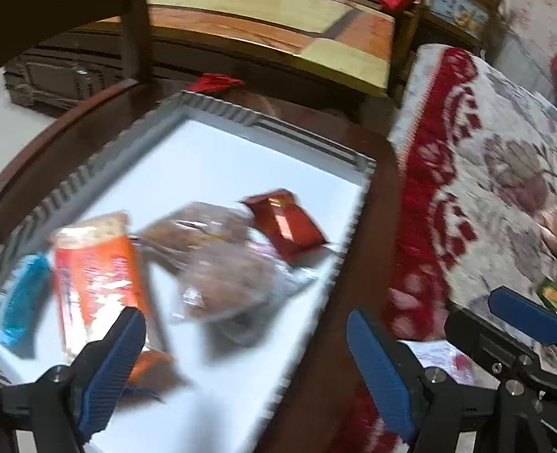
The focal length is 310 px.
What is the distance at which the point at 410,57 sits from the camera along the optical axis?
118.6 centimetres

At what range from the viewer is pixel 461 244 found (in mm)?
310

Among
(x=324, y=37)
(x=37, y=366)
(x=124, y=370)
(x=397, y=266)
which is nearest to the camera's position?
(x=124, y=370)

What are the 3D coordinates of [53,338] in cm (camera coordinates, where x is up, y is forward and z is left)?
(-8.2, 16.7, 15.9)

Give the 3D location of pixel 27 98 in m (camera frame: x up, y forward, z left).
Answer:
(0.540, 0.869, 1.011)

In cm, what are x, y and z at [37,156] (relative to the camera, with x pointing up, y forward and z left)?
(8.3, 27.0, 27.6)

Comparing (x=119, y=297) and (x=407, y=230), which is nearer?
(x=119, y=297)

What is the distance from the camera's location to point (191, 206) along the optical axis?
20.6cm

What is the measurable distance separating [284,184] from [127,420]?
9.50 inches

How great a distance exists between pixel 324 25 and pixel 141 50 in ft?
1.613

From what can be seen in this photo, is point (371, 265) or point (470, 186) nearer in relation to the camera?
point (371, 265)

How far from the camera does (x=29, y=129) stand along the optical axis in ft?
2.828

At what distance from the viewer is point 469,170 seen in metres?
0.427

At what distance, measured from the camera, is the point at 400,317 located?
24.7 centimetres

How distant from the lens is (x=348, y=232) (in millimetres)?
228

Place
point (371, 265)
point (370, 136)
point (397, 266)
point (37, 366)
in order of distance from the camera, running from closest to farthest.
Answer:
1. point (37, 366)
2. point (371, 265)
3. point (397, 266)
4. point (370, 136)

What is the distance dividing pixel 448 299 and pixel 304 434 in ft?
0.618

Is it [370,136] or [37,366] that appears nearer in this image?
[37,366]

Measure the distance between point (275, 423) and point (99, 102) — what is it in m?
0.419

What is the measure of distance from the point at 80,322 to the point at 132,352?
0.084m

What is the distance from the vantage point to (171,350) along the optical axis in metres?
0.185

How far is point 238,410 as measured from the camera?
0.170 m

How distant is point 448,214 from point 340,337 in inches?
8.99
